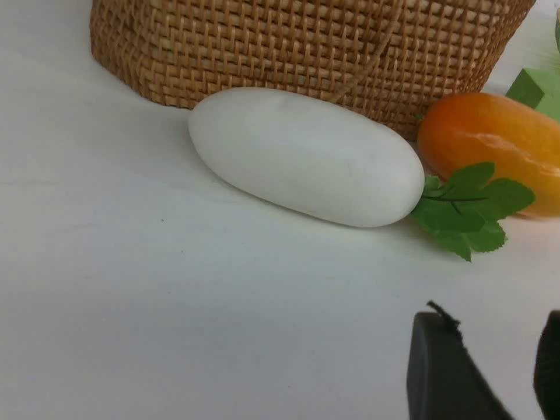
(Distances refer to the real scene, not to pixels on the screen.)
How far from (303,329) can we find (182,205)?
9.1 cm

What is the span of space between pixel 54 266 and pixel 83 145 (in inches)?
3.22

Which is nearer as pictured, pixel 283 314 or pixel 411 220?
pixel 283 314

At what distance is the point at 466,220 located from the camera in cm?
27.6

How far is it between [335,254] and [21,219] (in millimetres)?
153

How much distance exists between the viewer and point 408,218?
0.322m

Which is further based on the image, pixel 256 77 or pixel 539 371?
pixel 256 77

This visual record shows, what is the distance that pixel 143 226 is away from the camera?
10.14 inches

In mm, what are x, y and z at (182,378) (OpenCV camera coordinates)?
(-39, 67, 209)

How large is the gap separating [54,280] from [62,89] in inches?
5.39

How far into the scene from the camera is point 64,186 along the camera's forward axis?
0.261 m

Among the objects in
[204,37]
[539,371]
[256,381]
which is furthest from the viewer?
[204,37]

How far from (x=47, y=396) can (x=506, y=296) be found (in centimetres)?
23.9

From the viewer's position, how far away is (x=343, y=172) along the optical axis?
0.258 m

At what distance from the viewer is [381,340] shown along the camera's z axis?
0.821ft

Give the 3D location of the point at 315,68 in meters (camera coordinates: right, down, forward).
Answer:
(0.021, -0.082, 0.307)

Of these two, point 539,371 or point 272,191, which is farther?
point 272,191

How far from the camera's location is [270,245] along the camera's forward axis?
0.897 feet

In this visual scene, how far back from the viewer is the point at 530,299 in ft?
0.997

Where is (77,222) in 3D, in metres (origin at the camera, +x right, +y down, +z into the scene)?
(-0.094, 0.006, 0.248)

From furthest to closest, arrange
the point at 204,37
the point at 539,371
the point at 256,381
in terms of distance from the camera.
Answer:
1. the point at 204,37
2. the point at 256,381
3. the point at 539,371

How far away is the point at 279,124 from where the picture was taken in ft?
0.854

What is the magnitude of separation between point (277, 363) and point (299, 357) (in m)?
0.011
